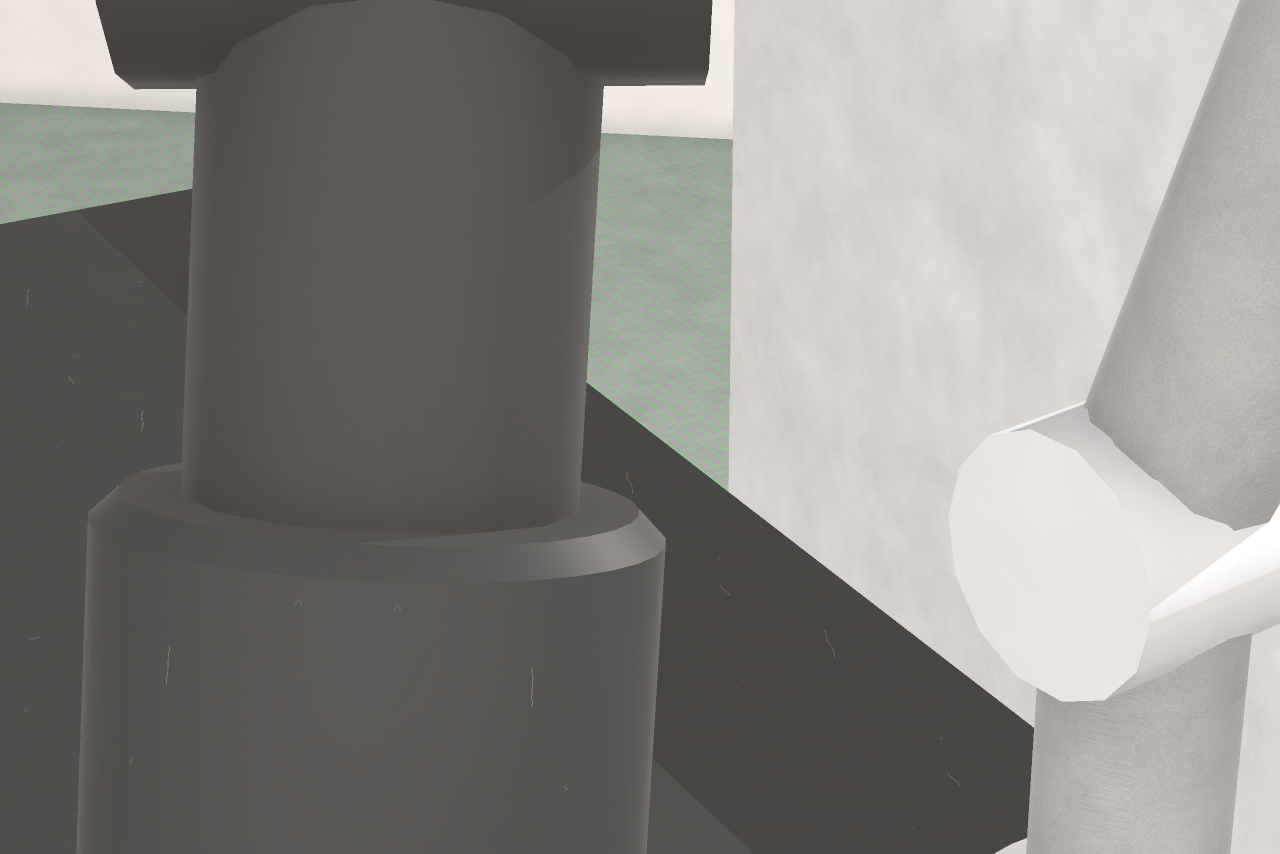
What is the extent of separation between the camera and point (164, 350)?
57.99 inches

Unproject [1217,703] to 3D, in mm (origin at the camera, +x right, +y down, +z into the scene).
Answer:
(177, 85, 907)

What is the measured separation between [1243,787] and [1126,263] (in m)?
0.277

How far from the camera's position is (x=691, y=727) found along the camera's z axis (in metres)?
1.146

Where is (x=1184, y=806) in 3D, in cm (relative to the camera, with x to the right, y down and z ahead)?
(16.9, 11.8, 91.8)

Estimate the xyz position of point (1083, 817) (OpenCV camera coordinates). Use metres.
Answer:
(0.139, 0.122, 0.925)

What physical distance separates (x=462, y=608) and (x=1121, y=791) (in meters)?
0.660

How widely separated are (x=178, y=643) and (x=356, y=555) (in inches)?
0.80

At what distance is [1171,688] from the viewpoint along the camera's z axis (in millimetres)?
898

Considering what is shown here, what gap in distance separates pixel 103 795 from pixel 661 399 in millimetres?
2774

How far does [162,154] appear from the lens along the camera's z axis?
3.739m

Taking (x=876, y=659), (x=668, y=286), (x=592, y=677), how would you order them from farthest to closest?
1. (x=668, y=286)
2. (x=876, y=659)
3. (x=592, y=677)

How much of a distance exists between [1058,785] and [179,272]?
76.2cm

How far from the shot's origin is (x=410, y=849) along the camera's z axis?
285mm

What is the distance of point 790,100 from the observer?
1.789 meters

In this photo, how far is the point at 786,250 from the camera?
183.1 cm

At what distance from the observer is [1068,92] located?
1536mm

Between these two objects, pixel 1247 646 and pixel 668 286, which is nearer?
pixel 1247 646

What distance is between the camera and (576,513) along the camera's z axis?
307 mm

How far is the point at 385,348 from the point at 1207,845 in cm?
68.8

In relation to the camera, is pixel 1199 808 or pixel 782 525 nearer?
pixel 1199 808

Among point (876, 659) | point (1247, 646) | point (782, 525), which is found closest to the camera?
point (1247, 646)

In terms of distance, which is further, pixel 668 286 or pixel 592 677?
pixel 668 286
